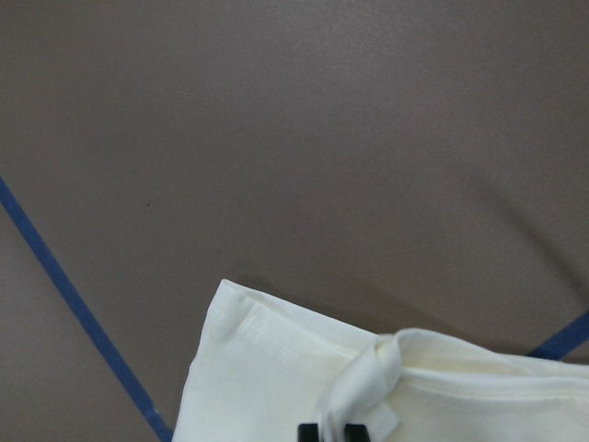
How far apart are the spot at pixel x=100, y=263 and the spot at pixel x=11, y=351 in real space, point to point? Round it. about 3 in
How far away does the spot at pixel x=388, y=333 sit from the point where this was shot? Round it. about 8 in
Is the separation between the spot at pixel x=533, y=172 and the camera under 4 in? no
farther from camera: the spot at pixel x=100, y=263 than the spot at pixel x=431, y=58? yes
Is the spot at pixel x=74, y=259 less than 8 in away from where the picture was taken? no
Can you tell how far the spot at pixel x=276, y=17 is from the camera? Round it. about 9 in
Guess how far the spot at pixel x=11, y=351 is from the lens. Round it. about 10 in
